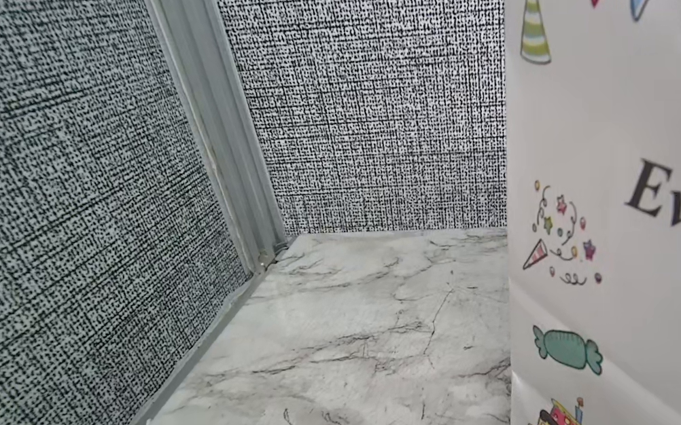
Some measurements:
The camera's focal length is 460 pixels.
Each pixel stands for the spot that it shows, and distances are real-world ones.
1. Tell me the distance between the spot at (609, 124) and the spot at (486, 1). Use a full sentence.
The estimated distance from the spot at (486, 1) to the spot at (609, 124) is 349 mm.
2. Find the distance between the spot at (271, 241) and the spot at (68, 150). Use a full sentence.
The spot at (271, 241) and the spot at (68, 150) sit about 196 mm from each other.
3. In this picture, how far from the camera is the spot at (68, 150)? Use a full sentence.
The distance from the camera to the spot at (68, 150) comes out to 387 mm.
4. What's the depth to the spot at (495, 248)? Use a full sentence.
The depth of the spot at (495, 248) is 400 mm.
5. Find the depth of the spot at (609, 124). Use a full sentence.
The scene depth at the spot at (609, 124) is 106 mm.
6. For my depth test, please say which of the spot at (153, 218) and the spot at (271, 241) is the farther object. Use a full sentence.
Of the spot at (153, 218) and the spot at (271, 241), the one with the larger depth is the spot at (271, 241).
